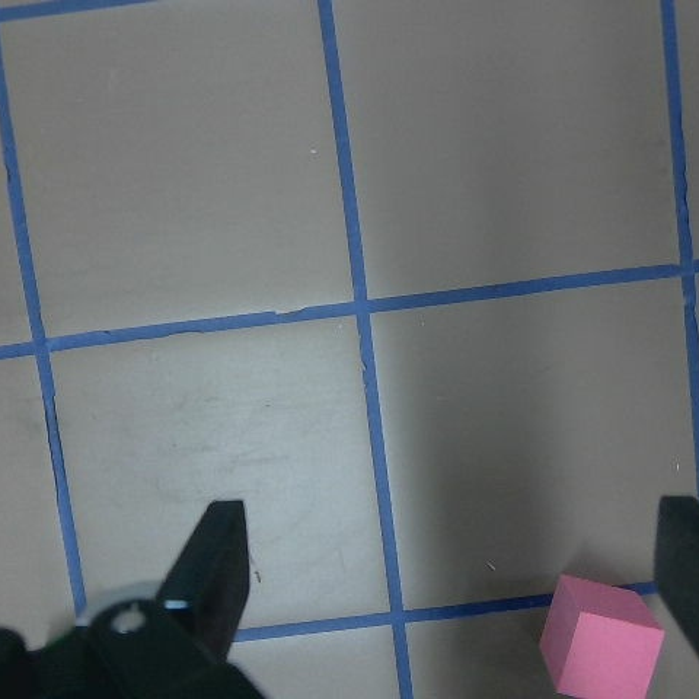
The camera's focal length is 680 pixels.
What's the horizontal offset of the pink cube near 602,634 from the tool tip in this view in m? Right: 0.116 m.
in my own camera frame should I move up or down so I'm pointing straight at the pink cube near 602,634 Down.
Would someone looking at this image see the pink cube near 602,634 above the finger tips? No.
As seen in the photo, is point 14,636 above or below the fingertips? Below.
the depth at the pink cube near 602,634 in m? Around 0.453 m.
